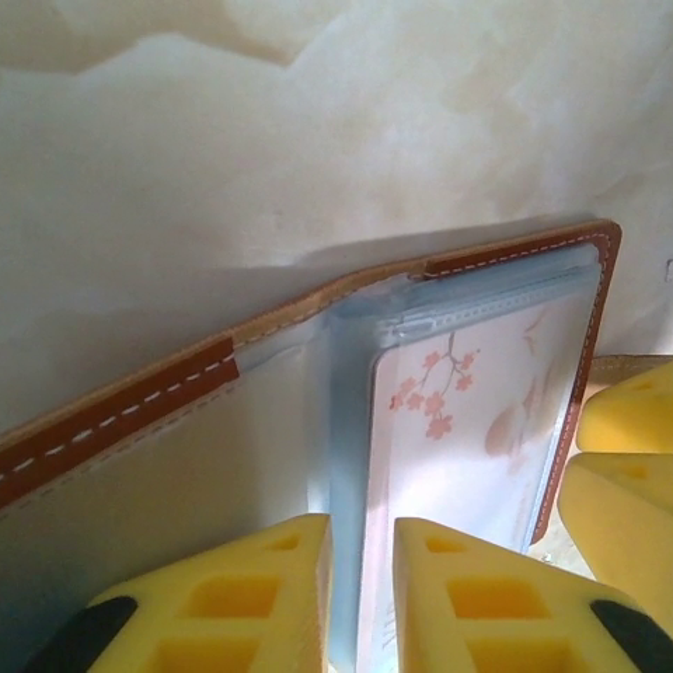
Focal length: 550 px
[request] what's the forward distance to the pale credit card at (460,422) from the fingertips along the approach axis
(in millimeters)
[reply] 20
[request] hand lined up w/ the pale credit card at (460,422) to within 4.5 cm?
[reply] Yes.
